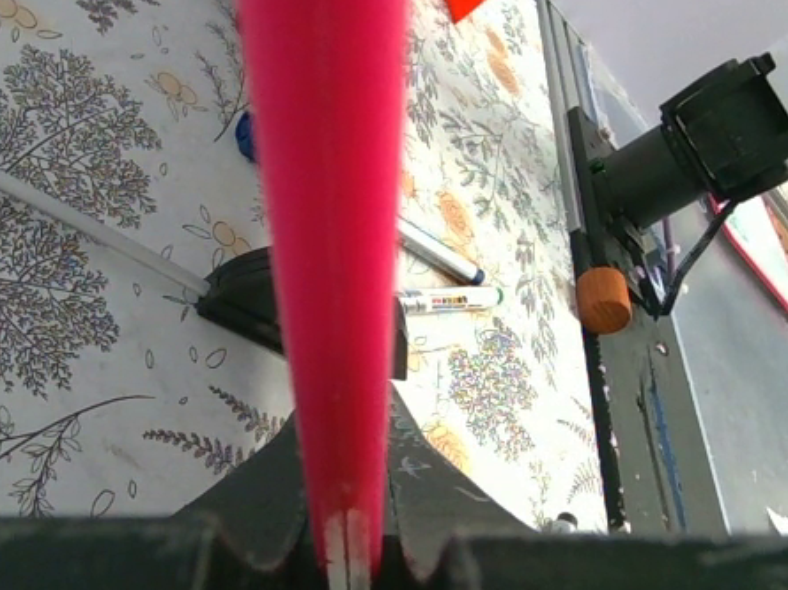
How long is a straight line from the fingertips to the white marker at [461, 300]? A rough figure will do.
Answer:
About 20cm
